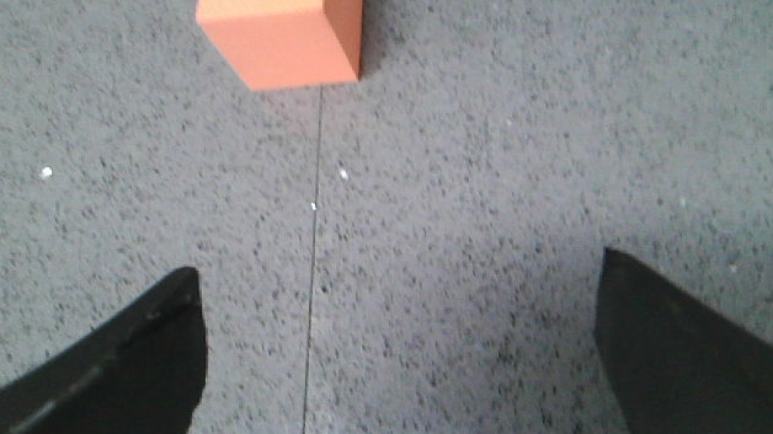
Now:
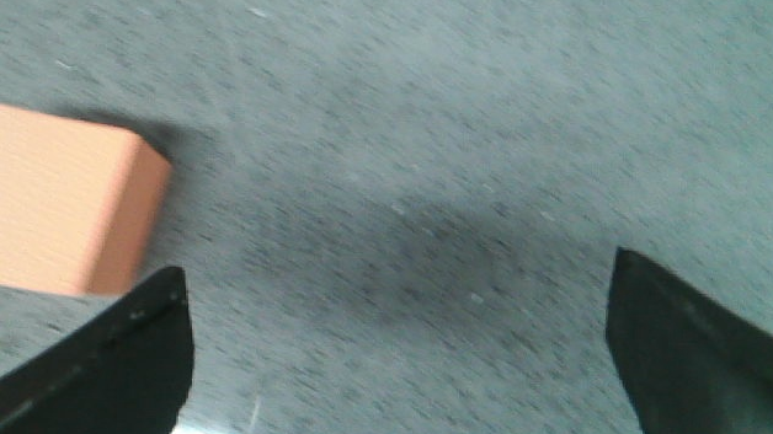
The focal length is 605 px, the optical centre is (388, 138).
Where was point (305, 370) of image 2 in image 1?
[147, 113]
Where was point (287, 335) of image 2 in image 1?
[133, 94]
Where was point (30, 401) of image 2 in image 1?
on the gripper
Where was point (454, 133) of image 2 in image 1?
out of view
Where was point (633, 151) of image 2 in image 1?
out of view
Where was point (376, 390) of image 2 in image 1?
[200, 114]
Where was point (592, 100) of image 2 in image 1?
out of view
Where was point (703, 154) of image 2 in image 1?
out of view
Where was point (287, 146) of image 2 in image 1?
out of view
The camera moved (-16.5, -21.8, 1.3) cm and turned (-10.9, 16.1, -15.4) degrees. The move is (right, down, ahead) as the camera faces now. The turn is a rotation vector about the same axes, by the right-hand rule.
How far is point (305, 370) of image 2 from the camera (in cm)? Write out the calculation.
Same point in image 1: (147, 113)
Lens distortion: small
Corrected for the turn = (147, 113) rotated by (10.9, -16.1, 15.4) degrees = (-58, -124)
Parallax in y = -124 - 370 = -494 px
Pixels from centre = -124 - 138 = -262 px
Depth = (focal length * move down - pixels from centre * move ahead) / parallax = (605 * (-21.8) - (-262) * 1.3) / (-494) = (-13189 - (-340.6)) / (-494) = -12848.4 / (-494) = 26.0 cm
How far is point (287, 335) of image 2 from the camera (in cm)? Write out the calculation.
Same point in image 1: (133, 94)
Lens distortion: small
Corrected for the turn = (133, 94) rotated by (10.9, -16.1, 15.4) degrees = (-74, -154)
Parallax in y = -154 - 335 = -489 px
Pixels from centre = -154 - 138 = -292 px
Depth = (focal length * move down - pixels from centre * move ahead) / parallax = (605 * (-21.8) - (-292) * 1.3) / (-489) = (-13189 - (-379.6)) / (-489) = -12809.4 / (-489) = 26.2 cm
